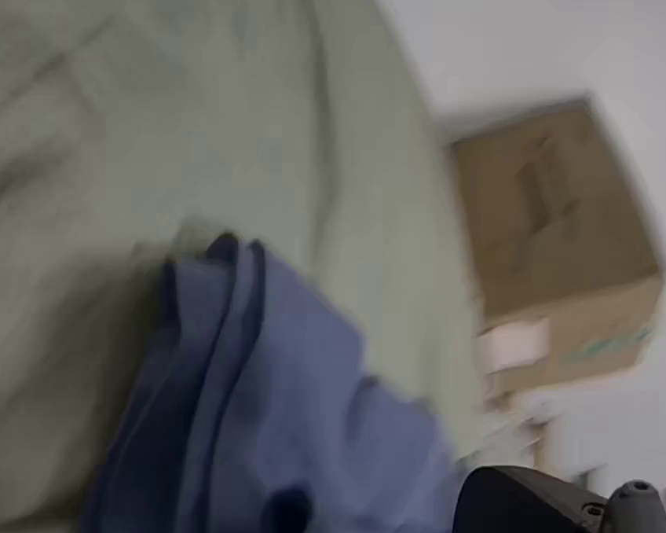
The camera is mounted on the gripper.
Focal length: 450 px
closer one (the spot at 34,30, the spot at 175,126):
the spot at 34,30
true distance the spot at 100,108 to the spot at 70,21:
5.1 centimetres
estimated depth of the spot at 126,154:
16.4 centimetres
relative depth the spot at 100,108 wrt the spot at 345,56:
-25.5 centimetres
